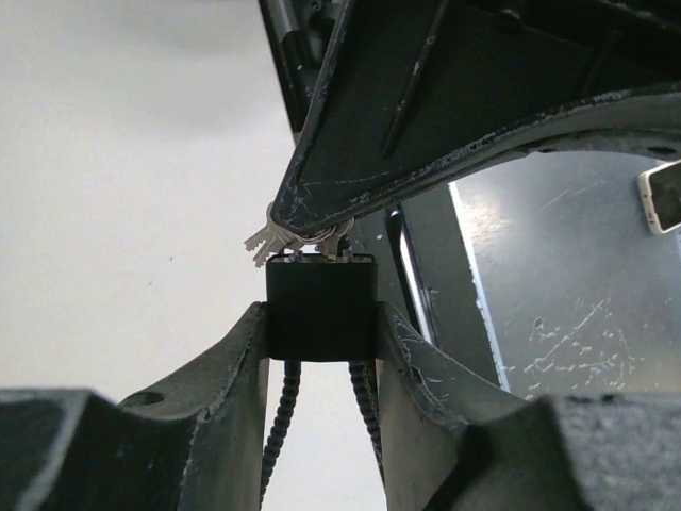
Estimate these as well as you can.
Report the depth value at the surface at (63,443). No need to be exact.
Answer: 3 centimetres
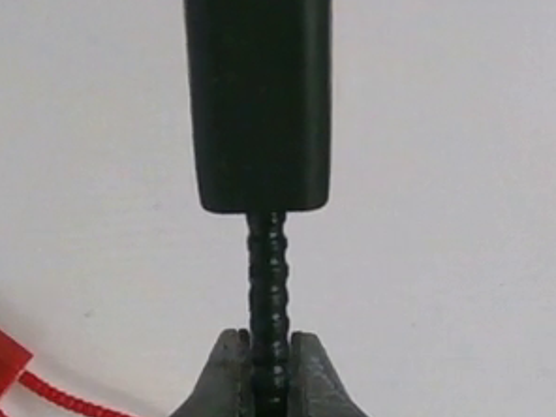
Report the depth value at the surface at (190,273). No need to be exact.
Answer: 30 centimetres
